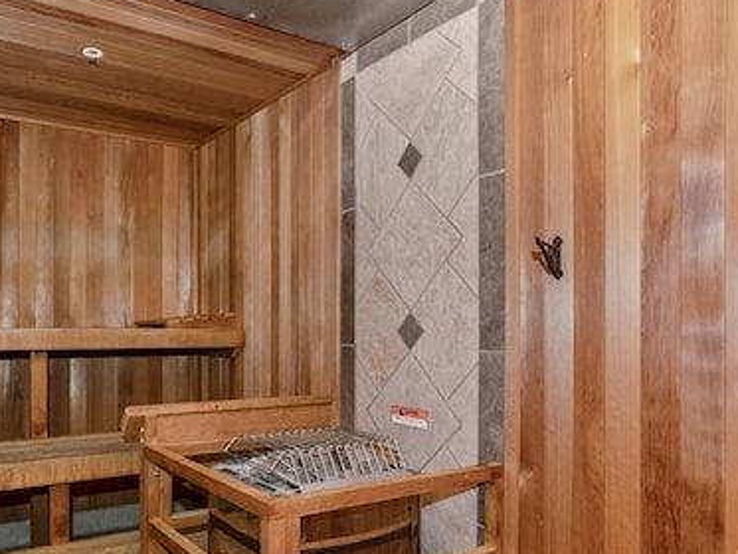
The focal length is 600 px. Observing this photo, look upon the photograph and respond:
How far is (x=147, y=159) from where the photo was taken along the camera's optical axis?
3.19 m

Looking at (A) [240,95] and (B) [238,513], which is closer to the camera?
(B) [238,513]

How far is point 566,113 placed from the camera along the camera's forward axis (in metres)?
1.67

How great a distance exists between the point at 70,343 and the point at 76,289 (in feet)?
2.63

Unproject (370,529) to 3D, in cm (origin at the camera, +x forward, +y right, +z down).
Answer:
(166, 0, 71)

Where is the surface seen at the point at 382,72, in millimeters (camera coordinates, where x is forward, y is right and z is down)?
(2185, 32, -695)

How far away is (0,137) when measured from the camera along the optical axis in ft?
8.98

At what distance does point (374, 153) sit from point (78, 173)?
1.69 metres

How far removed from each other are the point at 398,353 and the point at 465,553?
2.18ft

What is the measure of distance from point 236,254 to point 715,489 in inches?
84.2

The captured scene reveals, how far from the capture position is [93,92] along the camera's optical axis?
2.55 m

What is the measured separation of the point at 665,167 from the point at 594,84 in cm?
29

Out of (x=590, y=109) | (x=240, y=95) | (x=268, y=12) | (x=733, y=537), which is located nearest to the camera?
(x=733, y=537)

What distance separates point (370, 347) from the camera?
2.14 meters

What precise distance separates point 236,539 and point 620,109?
1.52 metres

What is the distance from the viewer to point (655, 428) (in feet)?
4.76

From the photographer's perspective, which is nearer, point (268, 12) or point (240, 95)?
point (268, 12)

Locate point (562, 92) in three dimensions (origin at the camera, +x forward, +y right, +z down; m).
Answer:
(1.68, 0.48, -0.46)

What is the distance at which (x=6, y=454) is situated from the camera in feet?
6.69

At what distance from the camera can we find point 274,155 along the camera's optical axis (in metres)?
2.70

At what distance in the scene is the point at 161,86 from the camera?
254 cm

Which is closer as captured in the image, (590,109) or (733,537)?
(733,537)

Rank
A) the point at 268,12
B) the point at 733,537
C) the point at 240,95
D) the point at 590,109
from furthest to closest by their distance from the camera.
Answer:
the point at 240,95 → the point at 268,12 → the point at 590,109 → the point at 733,537
